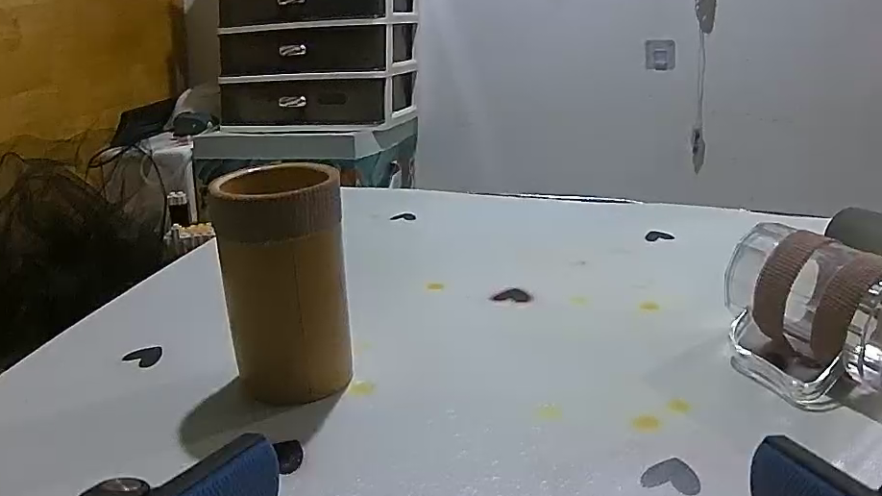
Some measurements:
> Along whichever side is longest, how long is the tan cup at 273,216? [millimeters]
135 millimeters
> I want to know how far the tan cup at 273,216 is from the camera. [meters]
0.338 meters
